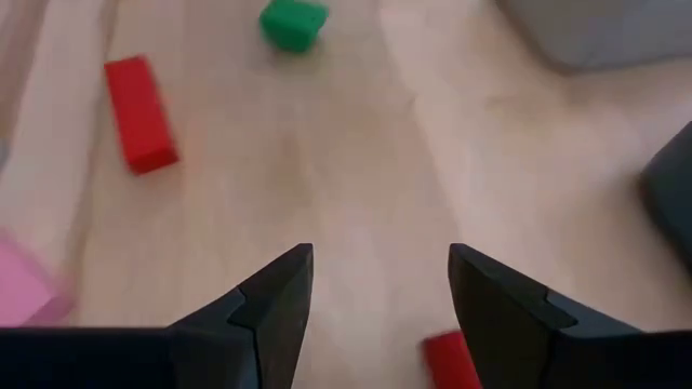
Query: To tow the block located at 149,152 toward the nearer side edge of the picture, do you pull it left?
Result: Yes.
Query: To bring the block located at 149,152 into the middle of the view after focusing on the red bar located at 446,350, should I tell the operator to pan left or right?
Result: Left.
